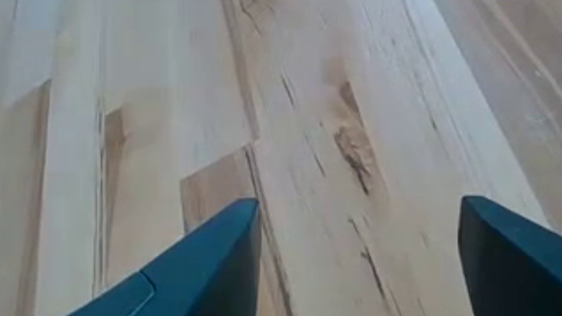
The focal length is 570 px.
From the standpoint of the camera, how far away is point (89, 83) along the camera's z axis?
1.077ft

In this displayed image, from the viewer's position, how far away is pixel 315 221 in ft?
0.691

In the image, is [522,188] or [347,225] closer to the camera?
[522,188]

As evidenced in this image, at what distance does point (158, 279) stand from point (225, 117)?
0.188 metres

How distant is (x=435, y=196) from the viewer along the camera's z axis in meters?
0.189

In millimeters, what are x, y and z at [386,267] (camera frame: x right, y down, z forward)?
(35, 36, 189)

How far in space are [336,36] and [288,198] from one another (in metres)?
0.074

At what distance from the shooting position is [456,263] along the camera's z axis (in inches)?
6.97

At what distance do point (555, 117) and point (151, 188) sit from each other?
17.2cm

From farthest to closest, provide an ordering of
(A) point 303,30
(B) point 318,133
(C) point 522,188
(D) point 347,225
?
(A) point 303,30, (B) point 318,133, (D) point 347,225, (C) point 522,188

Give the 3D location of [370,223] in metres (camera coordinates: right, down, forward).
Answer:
(0.031, 0.022, 0.198)

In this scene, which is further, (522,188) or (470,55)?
(470,55)

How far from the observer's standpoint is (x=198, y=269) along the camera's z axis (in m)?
0.076

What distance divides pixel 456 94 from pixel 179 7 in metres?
0.175

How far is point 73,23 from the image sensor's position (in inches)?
14.45

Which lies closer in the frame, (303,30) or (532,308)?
(532,308)

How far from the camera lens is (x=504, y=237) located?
85mm

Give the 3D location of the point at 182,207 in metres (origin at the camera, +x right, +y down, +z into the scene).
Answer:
(-0.041, 0.021, 0.249)

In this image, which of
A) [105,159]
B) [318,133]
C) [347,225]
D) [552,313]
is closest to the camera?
[552,313]

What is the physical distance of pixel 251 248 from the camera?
0.093m

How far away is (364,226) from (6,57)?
12.02 inches

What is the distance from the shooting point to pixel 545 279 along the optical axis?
0.074m

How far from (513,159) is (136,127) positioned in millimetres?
182
